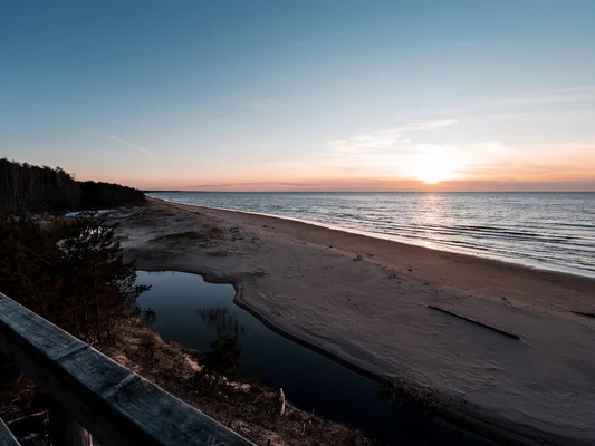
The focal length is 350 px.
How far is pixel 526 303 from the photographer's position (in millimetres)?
13649

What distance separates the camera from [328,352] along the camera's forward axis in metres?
10.2

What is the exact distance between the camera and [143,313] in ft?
44.3

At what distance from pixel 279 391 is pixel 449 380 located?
4.20 meters

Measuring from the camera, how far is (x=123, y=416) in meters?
1.07

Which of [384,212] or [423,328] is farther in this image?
[384,212]

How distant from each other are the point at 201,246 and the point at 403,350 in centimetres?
1876

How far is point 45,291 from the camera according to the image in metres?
7.16

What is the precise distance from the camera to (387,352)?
10.0 metres

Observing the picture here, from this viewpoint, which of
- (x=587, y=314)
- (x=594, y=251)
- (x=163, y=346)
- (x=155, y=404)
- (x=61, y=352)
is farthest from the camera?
(x=594, y=251)

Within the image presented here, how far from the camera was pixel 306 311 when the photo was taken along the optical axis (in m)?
13.2

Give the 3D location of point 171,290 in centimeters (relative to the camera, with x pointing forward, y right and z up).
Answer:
(1654, -594, -319)

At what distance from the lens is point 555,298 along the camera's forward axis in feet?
47.3

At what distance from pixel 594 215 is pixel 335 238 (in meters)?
48.1

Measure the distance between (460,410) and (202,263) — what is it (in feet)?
54.6

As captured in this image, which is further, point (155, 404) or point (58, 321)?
point (58, 321)

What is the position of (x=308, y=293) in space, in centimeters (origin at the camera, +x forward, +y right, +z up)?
(1507, 48, -306)

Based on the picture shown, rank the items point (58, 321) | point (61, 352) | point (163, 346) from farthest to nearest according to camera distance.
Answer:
point (163, 346) > point (58, 321) > point (61, 352)

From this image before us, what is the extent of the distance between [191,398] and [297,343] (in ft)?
14.2

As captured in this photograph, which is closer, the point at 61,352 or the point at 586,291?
the point at 61,352

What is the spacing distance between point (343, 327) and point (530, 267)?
14.3m

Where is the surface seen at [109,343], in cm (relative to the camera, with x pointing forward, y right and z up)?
(941, -502, -325)

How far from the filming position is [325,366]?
380 inches
